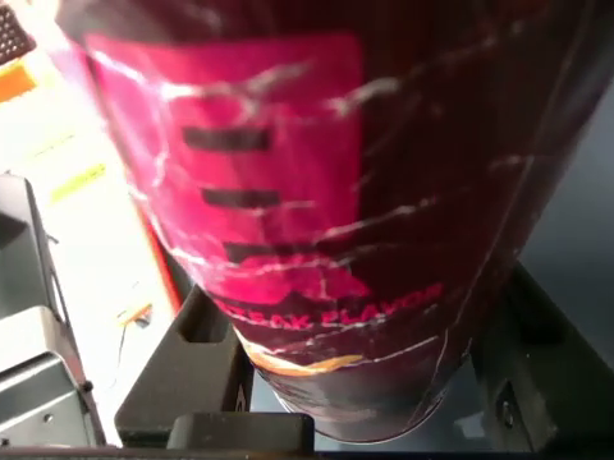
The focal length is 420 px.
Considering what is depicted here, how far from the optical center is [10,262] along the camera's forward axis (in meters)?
0.392

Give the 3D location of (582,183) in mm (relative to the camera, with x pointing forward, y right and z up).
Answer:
(208, 143, 24)

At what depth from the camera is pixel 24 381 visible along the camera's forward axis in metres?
0.322

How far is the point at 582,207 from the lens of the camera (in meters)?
0.200

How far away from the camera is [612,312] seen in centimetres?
17.1

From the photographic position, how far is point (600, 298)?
17.5 centimetres

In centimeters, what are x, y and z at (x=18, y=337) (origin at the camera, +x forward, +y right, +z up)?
(33.6, -22.4, -8.4)

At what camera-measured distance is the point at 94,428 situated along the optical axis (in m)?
0.326

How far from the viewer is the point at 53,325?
351mm

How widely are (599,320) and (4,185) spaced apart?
20.83 inches

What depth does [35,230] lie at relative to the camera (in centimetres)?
42.6

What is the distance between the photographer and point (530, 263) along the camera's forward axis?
192mm

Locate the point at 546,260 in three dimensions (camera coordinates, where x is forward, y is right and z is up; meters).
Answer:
(0.190, 0.113, -0.014)
